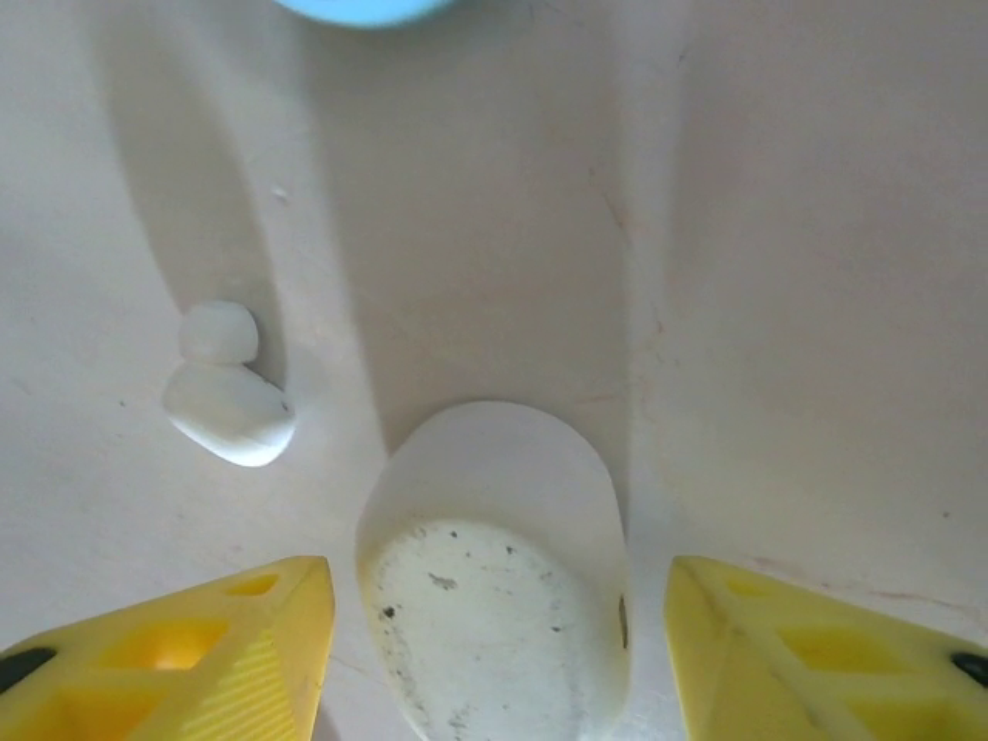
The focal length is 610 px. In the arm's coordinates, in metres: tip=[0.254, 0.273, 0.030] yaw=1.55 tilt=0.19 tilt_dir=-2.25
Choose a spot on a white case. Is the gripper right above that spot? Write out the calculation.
White case: at (494, 601)
Going straight down, the gripper lands at: (499, 587)
Error right in the image ≈ 0.001 m
Error up in the image ≈ 0.009 m (measured in the arm's xy plane; from this camera angle, the point appears below the landing spot)
Image right, in the arm's axes = (cos(yaw), sin(yaw)) = (cos(1.55), sin(1.55)) = (0.021, 1.000)
Image up, in the arm's axes = (-sin(yaw), cos(yaw)) = (-1.000, 0.021)
Move = error right × image right + error up × image up = 0.001 × (0.021, 1.000) + 0.009 × (-1.000, 0.021) = (-0.009, 0.001) m
Goal = tip + move = (0.254, 0.273) + (-0.009, 0.001) = (0.245, 0.274) m
Distance to move = √((-0.009)² + 0.001²) = 0.009 m
Lined up (within 0.02 m)? 0.009 < 0.02, so yes
